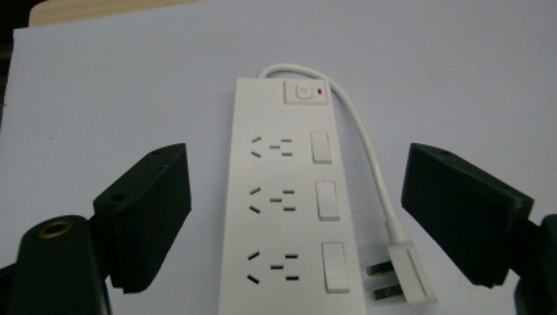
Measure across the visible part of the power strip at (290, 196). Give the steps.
Real span ≈ 8.4 cm
Edges: (227, 196), (347, 196)
Span in the image = 347 - 227 = 120 px
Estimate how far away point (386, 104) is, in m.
0.283
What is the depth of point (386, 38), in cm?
33.9
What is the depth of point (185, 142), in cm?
25.1
